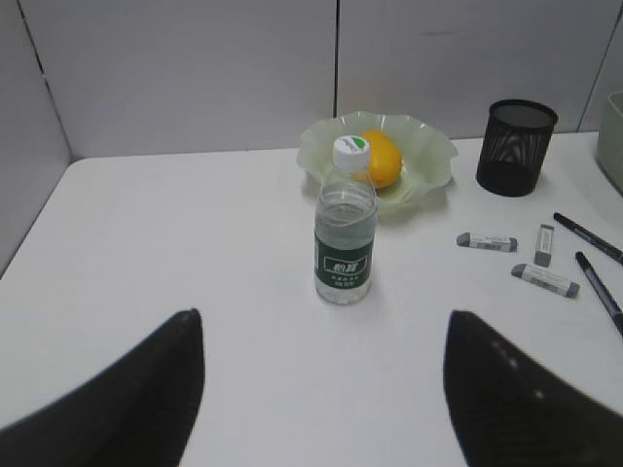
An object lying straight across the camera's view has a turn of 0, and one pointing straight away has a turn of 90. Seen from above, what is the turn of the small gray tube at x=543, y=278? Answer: 36°.
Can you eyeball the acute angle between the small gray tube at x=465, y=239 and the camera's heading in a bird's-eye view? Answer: 75°.
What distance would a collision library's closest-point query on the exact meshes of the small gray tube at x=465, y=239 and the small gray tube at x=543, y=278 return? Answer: 3.0 centimeters.
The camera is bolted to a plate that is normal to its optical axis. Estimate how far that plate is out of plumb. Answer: 40°.
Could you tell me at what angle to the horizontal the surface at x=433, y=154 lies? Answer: 62°.
